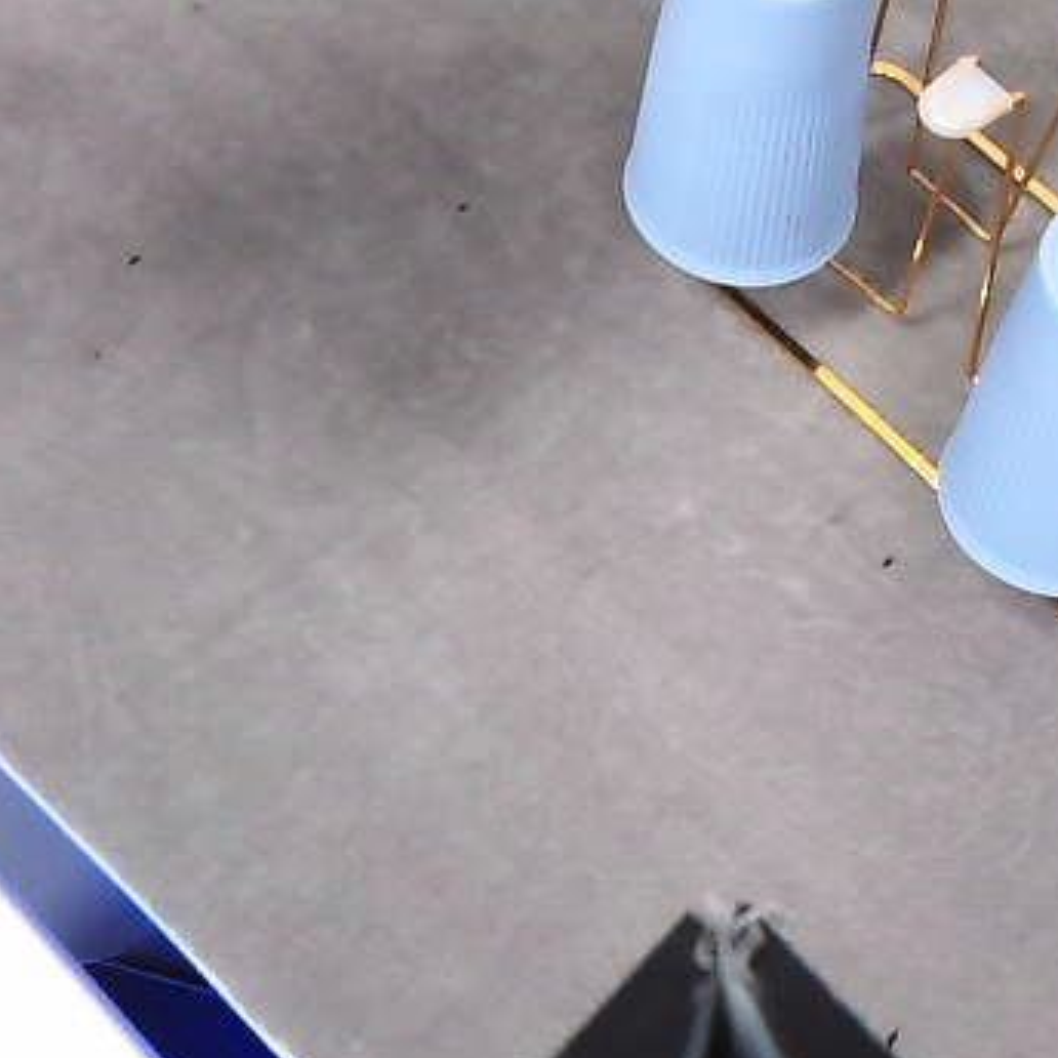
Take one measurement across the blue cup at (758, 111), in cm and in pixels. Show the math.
Physical size ~ 6.8 cm
Edges: (644, 101), (858, 120)
Size in the image = sqrt((858 - 644)**2 + (120 - 101)**2) = 215 px
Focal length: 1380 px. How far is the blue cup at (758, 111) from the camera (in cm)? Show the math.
Distance = focal length * physical size / size in the image = 1380 * 6.8 / 215 = 43.6 cm
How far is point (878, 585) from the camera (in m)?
0.489
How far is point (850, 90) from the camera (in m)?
0.427
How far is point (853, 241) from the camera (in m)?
0.538
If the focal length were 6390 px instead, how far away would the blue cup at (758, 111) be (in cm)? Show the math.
Distance = focal length * physical size / size in the image = 6390 * 6.8 / 215 = 202.1 cm
